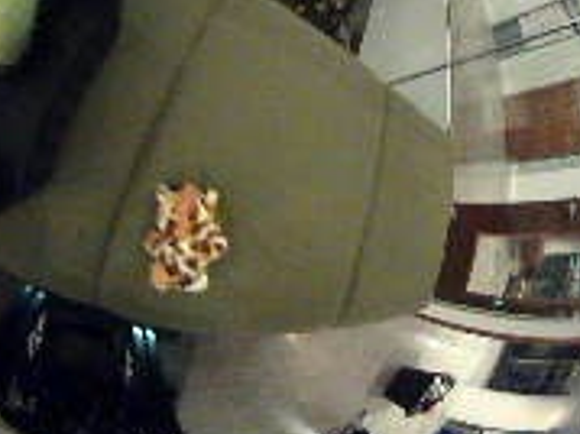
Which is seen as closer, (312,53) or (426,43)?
(312,53)

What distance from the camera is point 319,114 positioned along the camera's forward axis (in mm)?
535

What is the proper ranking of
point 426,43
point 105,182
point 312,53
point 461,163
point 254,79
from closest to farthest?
point 105,182
point 254,79
point 312,53
point 461,163
point 426,43

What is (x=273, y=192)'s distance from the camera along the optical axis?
0.508m

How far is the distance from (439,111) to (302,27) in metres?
2.241

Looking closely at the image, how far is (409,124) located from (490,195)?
152.4cm

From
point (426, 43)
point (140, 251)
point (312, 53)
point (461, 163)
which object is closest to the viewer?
point (140, 251)

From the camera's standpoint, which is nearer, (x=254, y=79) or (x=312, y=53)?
(x=254, y=79)

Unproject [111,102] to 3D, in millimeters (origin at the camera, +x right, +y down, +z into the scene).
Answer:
(-301, -160, 313)

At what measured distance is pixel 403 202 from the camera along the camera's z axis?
0.761m

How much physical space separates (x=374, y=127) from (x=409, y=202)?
29.7 centimetres

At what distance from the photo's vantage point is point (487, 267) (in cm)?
157.3

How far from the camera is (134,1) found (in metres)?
0.270

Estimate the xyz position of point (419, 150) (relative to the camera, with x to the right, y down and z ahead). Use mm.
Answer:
(465, -204, 788)

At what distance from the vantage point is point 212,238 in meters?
0.386

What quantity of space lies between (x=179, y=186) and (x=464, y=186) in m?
2.215

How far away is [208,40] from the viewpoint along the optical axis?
1.200ft

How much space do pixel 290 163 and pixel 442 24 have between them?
3.231 m

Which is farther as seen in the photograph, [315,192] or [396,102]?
[396,102]

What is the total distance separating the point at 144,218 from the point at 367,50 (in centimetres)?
407.7

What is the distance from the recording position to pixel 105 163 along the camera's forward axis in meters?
0.335

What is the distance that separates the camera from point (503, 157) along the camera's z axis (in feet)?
5.550

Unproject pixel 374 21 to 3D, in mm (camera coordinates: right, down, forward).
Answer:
(1560, -3249, 3113)
